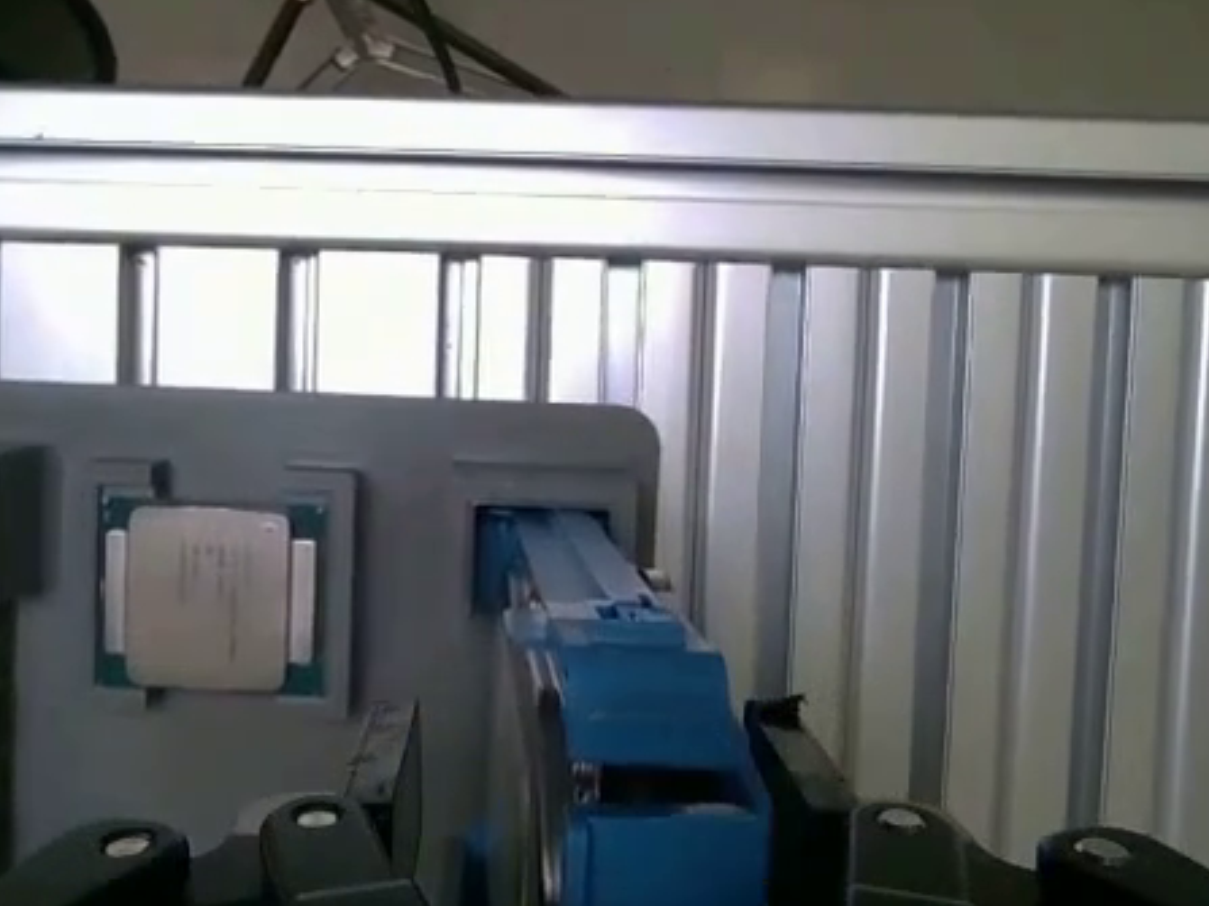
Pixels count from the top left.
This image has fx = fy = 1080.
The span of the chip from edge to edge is 5.1 centimeters.
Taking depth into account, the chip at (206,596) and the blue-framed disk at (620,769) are 15.1 centimeters apart.
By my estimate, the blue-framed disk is 11.5 centimeters from the camera.
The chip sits 24.4 centimeters from the camera.
